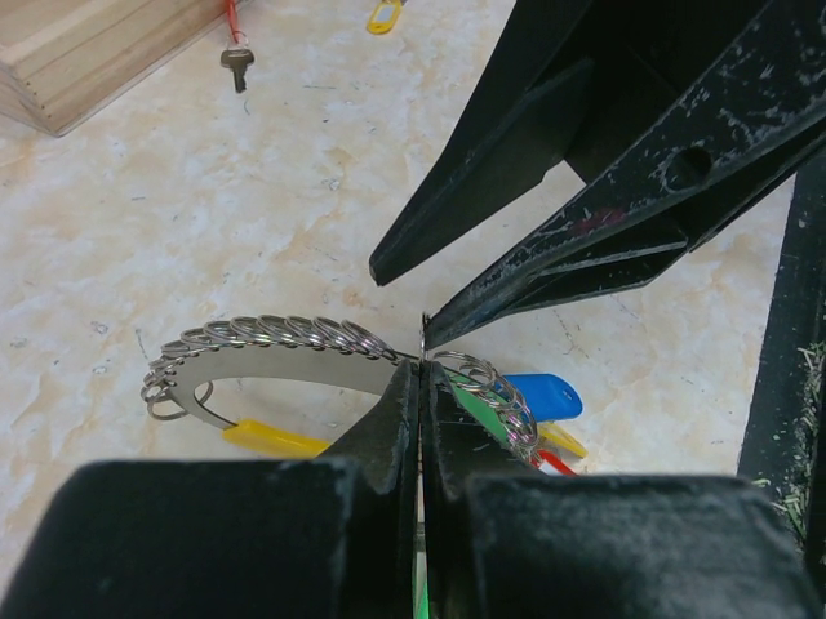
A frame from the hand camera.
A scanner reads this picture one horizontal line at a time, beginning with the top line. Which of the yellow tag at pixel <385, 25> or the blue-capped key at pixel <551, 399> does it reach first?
the yellow tag
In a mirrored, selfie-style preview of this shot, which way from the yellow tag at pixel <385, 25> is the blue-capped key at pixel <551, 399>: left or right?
left
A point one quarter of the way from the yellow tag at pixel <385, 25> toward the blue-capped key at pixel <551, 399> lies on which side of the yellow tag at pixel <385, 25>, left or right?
right
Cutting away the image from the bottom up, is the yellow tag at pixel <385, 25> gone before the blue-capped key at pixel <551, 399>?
no
